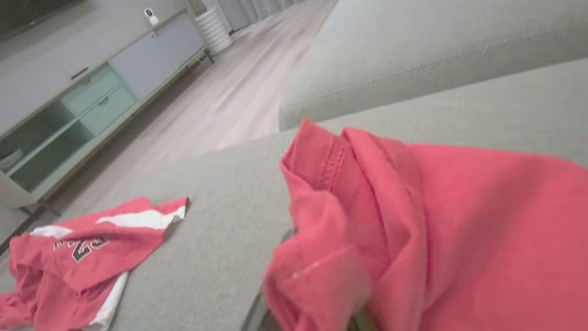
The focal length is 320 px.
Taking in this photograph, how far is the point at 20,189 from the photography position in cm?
168.6

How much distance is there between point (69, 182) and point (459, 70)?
2.52 m

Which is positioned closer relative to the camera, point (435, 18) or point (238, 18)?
point (435, 18)

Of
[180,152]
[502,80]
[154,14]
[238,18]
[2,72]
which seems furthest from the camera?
[238,18]

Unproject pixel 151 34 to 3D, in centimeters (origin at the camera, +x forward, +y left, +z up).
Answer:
(259.6, 108.1, 98.4)

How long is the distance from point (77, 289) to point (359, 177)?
292 mm

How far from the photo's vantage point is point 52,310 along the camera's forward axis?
0.960 ft

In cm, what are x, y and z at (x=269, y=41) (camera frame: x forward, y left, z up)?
(273.2, 19.9, 98.7)

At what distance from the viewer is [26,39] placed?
2.17 m

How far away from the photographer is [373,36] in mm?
546

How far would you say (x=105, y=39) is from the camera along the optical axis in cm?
265.7

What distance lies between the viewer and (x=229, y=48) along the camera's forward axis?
3350mm

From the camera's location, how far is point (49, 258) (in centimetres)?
30.4

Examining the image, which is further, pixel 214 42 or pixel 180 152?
pixel 214 42

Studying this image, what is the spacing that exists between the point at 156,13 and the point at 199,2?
40.9cm

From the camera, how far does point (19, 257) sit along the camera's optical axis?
36.5cm

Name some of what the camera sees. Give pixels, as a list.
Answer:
- garment (536, 276)

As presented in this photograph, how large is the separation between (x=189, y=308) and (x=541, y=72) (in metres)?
0.34
